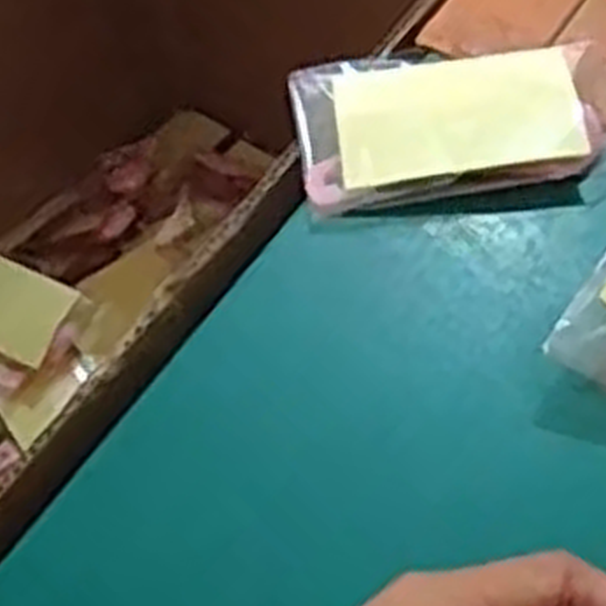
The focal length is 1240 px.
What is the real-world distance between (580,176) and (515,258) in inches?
1.74

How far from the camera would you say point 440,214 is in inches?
17.85

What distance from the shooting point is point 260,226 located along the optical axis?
46.5 centimetres

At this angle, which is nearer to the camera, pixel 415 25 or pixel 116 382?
pixel 116 382

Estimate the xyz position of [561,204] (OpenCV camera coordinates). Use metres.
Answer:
(0.097, -0.037, 0.457)

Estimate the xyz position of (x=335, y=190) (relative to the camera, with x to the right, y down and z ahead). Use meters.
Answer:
(0.012, -0.042, 0.462)

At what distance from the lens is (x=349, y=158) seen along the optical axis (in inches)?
18.08

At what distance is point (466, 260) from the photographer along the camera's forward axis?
0.445 meters

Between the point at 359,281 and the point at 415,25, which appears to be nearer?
the point at 359,281

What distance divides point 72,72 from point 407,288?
2.022 ft

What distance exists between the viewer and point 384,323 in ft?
1.421

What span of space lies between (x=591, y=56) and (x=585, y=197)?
0.210 feet

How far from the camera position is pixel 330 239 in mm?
450

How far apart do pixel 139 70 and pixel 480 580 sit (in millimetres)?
772

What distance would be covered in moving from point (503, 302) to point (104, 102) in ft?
2.131

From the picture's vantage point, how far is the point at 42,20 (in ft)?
3.090

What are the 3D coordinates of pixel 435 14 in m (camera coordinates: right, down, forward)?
(0.056, -0.122, 0.513)

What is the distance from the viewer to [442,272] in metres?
0.443

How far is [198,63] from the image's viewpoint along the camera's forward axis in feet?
3.436

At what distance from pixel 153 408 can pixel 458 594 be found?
0.143 meters
